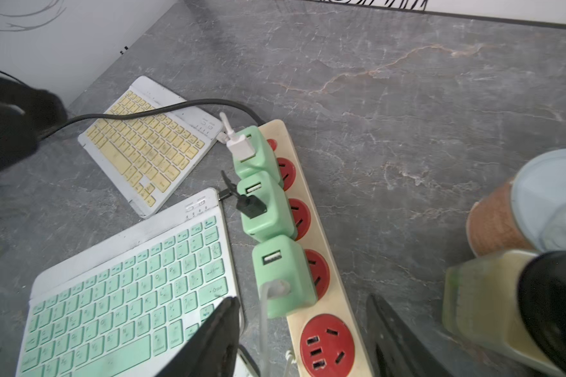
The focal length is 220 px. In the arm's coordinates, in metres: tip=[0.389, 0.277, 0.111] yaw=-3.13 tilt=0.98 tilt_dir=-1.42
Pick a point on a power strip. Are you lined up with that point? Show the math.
Power strip: pixel (333, 303)
Spot straight below the gripper: (321, 308)
Error right in the picture ≈ 0.008 m
Error up in the picture ≈ 0.002 m
Picture right, in the arm's axes = (cos(yaw), sin(yaw)) = (cos(-3.13), sin(-3.13)) = (-1.000, -0.012)
Picture up, in the arm's axes = (-sin(yaw), cos(yaw)) = (0.012, -1.000)
Move = error right × picture right + error up × picture up = 0.008 × (-1.000, -0.012) + 0.002 × (0.012, -1.000) = (-0.008, -0.002) m
Target = tip + move = (0.389, 0.277) + (-0.008, -0.002) = (0.381, 0.275) m
Length of the move = √((-0.008)² + (-0.002)²) = 0.008 m
Lined up (within 0.02 m)? 0.008 < 0.02, so yes
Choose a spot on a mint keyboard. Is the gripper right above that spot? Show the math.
Mint keyboard: pixel (125, 317)
Spot straight below the gripper: (321, 308)
Error right in the picture ≈ -0.200 m
Error up in the picture ≈ -0.009 m
Picture right, in the arm's axes = (cos(yaw), sin(yaw)) = (cos(-3.13), sin(-3.13)) = (-1.000, -0.012)
Picture up, in the arm's axes = (-sin(yaw), cos(yaw)) = (0.012, -1.000)
Move = error right × picture right + error up × picture up = -0.200 × (-1.000, -0.012) + (-0.009) × (0.012, -1.000) = (0.200, 0.011) m
Target = tip + move = (0.389, 0.277) + (0.200, 0.011) = (0.589, 0.288) m
Length of the move = √(0.200² + 0.011²) = 0.200 m
Lined up (within 0.02 m)? 0.200 ≥ 0.02, so no
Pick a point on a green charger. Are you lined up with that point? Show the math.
Green charger: pixel (279, 257)
Spot straight below the gripper: (321, 308)
Error right in the picture ≈ -0.020 m
Error up in the picture ≈ 0.024 m
Picture right, in the arm's axes = (cos(yaw), sin(yaw)) = (cos(-3.13), sin(-3.13)) = (-1.000, -0.012)
Picture up, in the arm's axes = (-sin(yaw), cos(yaw)) = (0.012, -1.000)
Move = error right × picture right + error up × picture up = -0.020 × (-1.000, -0.012) + 0.024 × (0.012, -1.000) = (0.020, -0.024) m
Target = tip + move = (0.389, 0.277) + (0.020, -0.024) = (0.409, 0.253) m
Length of the move = √(0.020² + (-0.024)²) = 0.031 m
Lined up (within 0.02 m)? 0.031 ≥ 0.02, so no
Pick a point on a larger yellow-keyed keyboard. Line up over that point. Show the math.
Larger yellow-keyed keyboard: pixel (151, 148)
Spot straight below the gripper: (321, 308)
Error right in the picture ≈ -0.242 m
Error up in the picture ≈ 0.186 m
Picture right, in the arm's axes = (cos(yaw), sin(yaw)) = (cos(-3.13), sin(-3.13)) = (-1.000, -0.012)
Picture up, in the arm's axes = (-sin(yaw), cos(yaw)) = (0.012, -1.000)
Move = error right × picture right + error up × picture up = -0.242 × (-1.000, -0.012) + 0.186 × (0.012, -1.000) = (0.244, -0.183) m
Target = tip + move = (0.389, 0.277) + (0.244, -0.183) = (0.633, 0.094) m
Length of the move = √(0.244² + (-0.183)²) = 0.305 m
Lined up before moving (within 0.02 m)? 0.305 ≥ 0.02, so no
